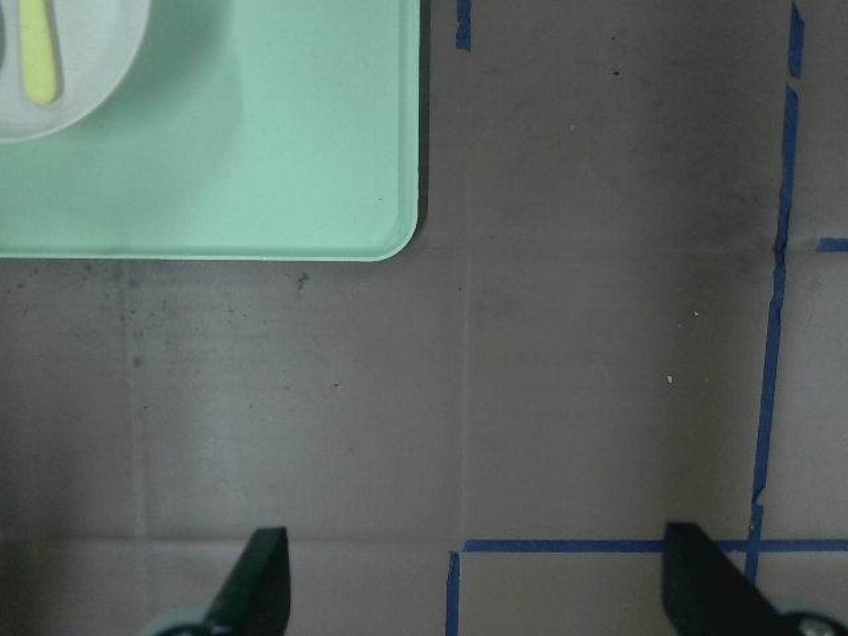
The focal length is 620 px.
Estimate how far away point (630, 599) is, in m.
0.49
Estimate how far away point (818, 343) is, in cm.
46.1
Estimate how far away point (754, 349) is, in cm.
46.2
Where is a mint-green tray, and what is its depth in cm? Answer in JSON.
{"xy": [257, 133], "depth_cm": 43.4}
